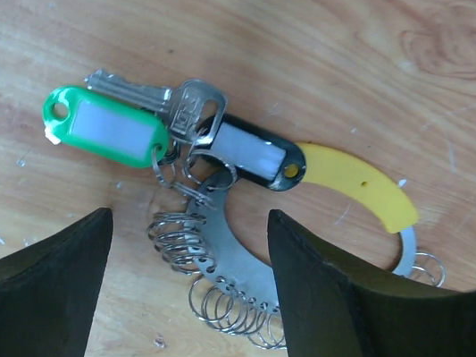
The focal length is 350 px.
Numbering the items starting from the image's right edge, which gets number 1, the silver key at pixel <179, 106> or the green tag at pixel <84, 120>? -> the silver key
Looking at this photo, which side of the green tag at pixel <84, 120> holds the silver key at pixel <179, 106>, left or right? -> right
